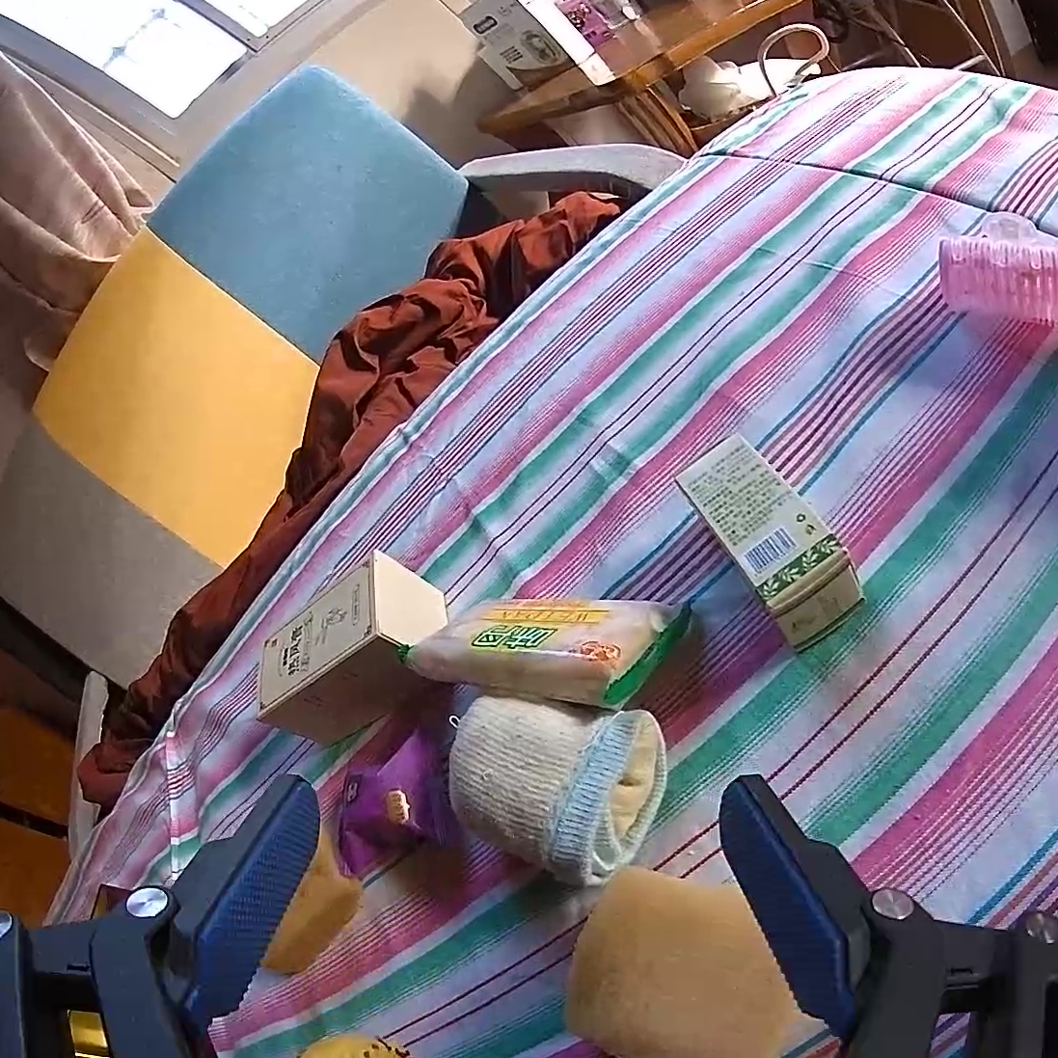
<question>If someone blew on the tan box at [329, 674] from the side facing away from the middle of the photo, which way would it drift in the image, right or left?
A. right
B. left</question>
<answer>A</answer>
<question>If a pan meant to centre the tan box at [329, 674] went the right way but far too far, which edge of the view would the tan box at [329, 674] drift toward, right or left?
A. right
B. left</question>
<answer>A</answer>
